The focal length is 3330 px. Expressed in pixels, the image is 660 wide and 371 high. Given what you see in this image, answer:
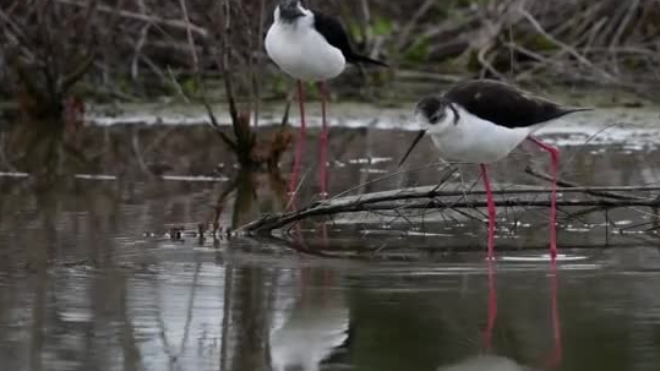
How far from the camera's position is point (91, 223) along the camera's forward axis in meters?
16.2

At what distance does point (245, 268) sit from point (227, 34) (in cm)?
593

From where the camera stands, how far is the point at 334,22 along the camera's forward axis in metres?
19.8

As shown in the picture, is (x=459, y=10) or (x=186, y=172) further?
(x=459, y=10)

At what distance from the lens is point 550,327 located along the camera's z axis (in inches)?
440

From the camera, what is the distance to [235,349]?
10585 millimetres

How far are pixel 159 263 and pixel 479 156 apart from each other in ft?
4.75

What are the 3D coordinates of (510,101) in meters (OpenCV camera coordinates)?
(0.77, -0.36, 14.18)

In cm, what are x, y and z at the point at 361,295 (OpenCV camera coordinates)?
(12, 41, 1234)

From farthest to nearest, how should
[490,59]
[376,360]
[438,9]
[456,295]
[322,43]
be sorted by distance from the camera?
[438,9] > [490,59] > [322,43] > [456,295] > [376,360]

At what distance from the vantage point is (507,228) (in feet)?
52.2

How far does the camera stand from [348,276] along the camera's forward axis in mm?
13211

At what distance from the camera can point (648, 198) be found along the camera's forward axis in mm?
15754

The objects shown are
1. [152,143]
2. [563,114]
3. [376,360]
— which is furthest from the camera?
[152,143]

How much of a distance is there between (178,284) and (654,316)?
2.23 meters

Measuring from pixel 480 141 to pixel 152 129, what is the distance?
12.0m

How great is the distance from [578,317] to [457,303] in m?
0.71

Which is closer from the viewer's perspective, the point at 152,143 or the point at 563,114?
the point at 563,114

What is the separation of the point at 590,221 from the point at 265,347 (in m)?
5.65

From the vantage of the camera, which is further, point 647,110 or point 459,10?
point 459,10

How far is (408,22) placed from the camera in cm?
3328

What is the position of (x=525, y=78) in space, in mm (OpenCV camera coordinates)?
(1607, -874, 27317)

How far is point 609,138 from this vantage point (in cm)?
2288
